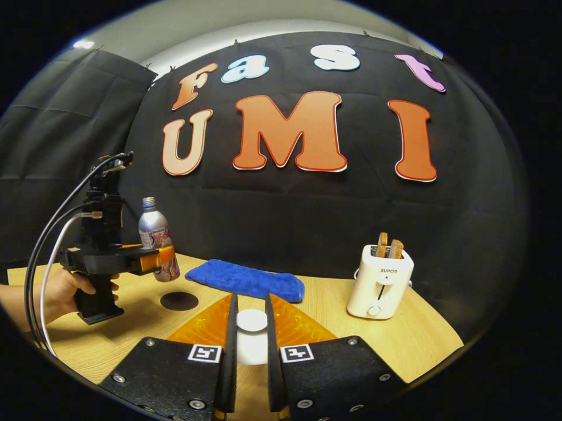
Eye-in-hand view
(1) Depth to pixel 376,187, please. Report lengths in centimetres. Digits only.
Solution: 45.7
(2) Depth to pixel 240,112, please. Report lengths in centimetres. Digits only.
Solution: 55.8
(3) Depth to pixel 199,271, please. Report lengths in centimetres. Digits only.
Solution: 50.2
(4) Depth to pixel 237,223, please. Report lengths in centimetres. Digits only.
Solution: 59.4
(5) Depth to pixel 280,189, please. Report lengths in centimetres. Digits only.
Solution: 54.3
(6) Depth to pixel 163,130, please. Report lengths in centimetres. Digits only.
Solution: 67.8
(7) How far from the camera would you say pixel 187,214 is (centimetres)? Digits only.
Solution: 64.3
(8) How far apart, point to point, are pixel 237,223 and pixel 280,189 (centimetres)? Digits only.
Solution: 19.1
